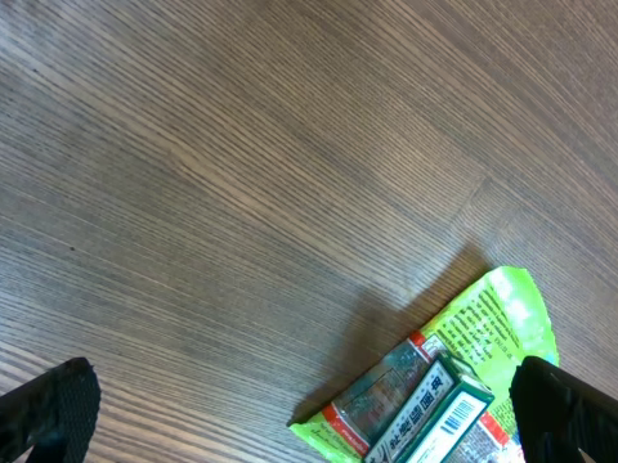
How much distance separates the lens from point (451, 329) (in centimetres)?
26.7

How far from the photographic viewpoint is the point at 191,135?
0.687 feet

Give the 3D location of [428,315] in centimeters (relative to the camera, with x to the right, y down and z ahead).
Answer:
(8.0, 5.7, 28.0)

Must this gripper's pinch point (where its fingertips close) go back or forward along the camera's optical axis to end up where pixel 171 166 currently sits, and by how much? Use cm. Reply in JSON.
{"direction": "forward", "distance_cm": 11.6}

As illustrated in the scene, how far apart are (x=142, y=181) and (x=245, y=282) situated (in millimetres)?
77

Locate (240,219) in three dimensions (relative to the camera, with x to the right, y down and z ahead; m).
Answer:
(-0.037, -0.007, 0.227)

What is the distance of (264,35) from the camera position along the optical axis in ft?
0.677

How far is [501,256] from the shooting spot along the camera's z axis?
0.284m

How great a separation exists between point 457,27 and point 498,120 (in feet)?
0.200

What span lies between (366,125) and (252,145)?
64mm

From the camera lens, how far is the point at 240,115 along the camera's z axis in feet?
0.699

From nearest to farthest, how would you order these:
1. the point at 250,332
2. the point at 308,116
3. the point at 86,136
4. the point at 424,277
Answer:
the point at 86,136 < the point at 308,116 < the point at 250,332 < the point at 424,277

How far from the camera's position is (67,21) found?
18.3 cm

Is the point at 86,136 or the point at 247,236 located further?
the point at 247,236

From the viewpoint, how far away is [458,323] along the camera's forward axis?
26.9 cm

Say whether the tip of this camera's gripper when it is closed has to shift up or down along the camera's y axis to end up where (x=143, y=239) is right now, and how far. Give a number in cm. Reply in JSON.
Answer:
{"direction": "up", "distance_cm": 3.0}

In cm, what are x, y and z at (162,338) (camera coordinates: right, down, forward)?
(-8.2, 6.0, 23.4)

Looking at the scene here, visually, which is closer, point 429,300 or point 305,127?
point 305,127

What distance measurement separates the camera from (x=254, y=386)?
258mm

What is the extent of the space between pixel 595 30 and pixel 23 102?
321mm

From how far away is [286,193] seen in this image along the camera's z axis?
23.1 centimetres

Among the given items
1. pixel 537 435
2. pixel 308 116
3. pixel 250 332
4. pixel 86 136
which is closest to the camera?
pixel 537 435

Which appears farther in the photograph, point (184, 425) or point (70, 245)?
point (184, 425)

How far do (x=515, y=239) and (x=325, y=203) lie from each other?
5.54 inches

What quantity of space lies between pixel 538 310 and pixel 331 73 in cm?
21.0

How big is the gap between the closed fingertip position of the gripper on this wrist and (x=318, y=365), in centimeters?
18.0

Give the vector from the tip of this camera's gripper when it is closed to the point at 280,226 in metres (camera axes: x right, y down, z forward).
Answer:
(-0.015, -0.037, 0.140)
